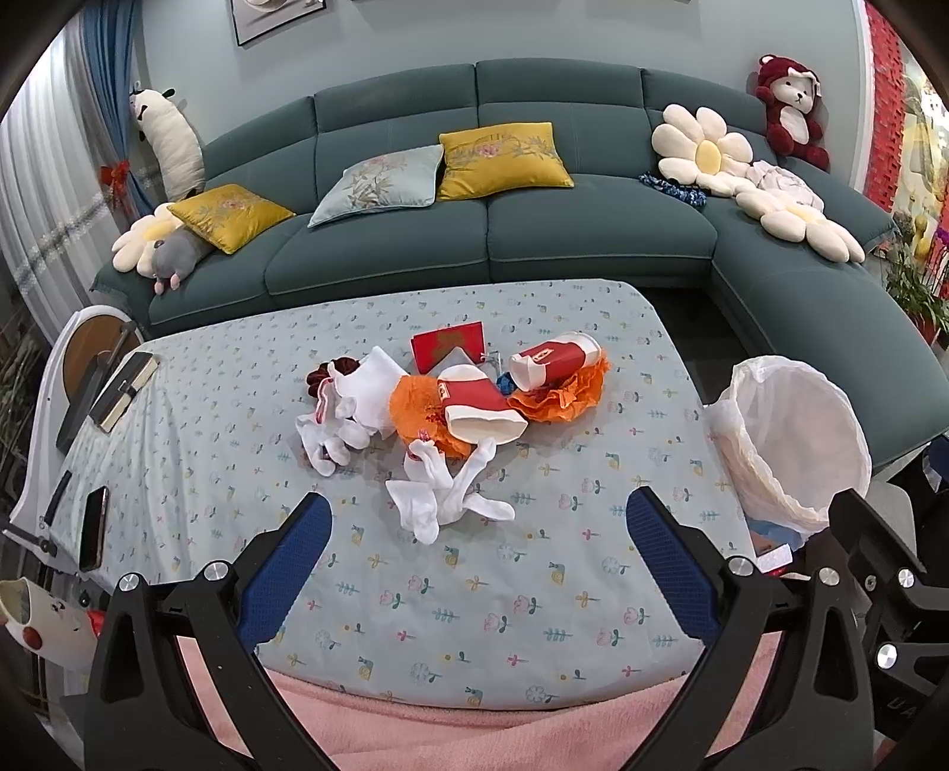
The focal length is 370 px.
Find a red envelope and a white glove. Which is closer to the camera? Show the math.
Red envelope: pixel (430, 346), depth ≈ 46.6 cm
White glove: pixel (327, 429), depth ≈ 38.3 cm
Depths: 38.3 < 46.6
Closer: white glove
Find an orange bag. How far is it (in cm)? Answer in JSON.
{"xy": [416, 410], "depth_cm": 37.8}
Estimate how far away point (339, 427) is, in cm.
38.1
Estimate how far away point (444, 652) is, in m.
0.25
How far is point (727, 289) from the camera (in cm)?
81.2
